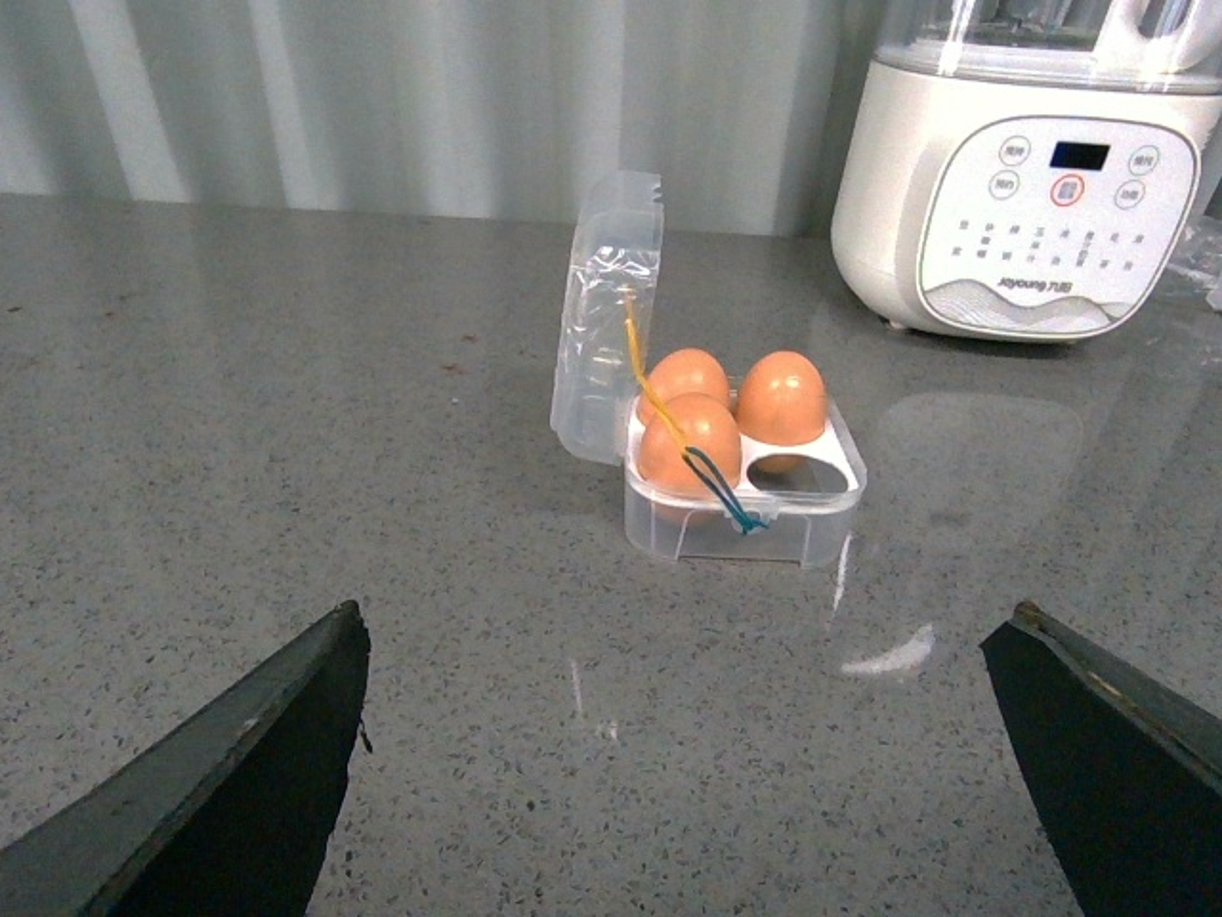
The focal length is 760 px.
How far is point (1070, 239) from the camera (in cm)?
46.5
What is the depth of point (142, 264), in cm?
60.2
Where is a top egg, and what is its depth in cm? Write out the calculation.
Position in the image: (783, 396)
Opposite edges: (737, 399), (825, 399)
Span in pixels = 825 - 737 = 88 px
Physical span ≈ 3.9 cm
Distance from the camera = focal length * physical span / span in pixels = 760 * 3.9 / 88 = 33.7 cm
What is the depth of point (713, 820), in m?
0.222
